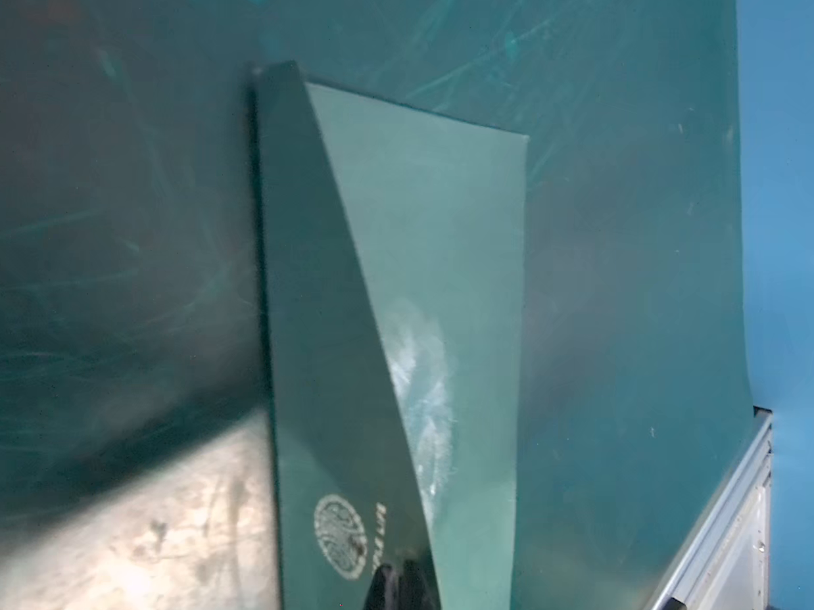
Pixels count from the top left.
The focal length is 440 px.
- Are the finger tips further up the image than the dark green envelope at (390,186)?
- No.
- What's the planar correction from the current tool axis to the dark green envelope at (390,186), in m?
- Move the gripper 0.003 metres left and 0.057 metres up.
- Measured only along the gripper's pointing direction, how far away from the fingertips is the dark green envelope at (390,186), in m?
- About 0.084 metres along the axis.
